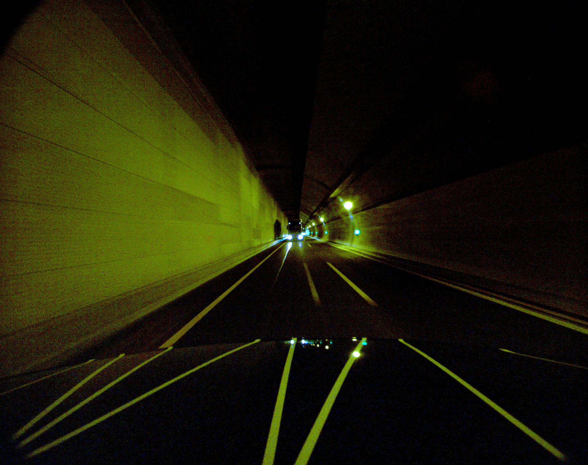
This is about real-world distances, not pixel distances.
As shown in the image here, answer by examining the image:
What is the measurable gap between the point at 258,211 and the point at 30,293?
1865 centimetres

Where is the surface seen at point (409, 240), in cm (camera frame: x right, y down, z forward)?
(560, 26, 1008)

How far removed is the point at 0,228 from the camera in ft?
8.94

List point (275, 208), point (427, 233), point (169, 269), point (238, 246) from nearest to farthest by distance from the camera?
1. point (169, 269)
2. point (427, 233)
3. point (238, 246)
4. point (275, 208)

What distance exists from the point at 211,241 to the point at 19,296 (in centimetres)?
651

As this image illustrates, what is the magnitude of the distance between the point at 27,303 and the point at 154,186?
3.63 meters

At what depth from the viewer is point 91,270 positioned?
12.7 ft

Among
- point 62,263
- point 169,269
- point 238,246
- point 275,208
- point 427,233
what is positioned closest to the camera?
point 62,263

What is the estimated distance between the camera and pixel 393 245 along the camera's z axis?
11.6 m

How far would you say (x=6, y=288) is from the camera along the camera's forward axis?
2.73m

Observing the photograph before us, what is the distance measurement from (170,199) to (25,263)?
381 centimetres

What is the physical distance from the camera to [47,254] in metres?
3.20

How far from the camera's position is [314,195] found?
26847 mm

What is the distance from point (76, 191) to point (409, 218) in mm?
11426

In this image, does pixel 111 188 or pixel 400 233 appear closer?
pixel 111 188

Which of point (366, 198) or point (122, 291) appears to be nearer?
point (122, 291)

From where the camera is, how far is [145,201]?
17.6 feet

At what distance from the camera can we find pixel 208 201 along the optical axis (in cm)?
922

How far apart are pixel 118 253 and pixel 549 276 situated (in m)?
9.26

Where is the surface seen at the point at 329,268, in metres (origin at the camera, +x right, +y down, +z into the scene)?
(1.52, 1.50, 9.09)

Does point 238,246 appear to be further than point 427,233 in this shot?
Yes

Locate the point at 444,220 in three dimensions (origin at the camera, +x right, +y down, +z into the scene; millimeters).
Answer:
(5596, -526, 7766)

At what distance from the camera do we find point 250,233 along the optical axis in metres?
17.4
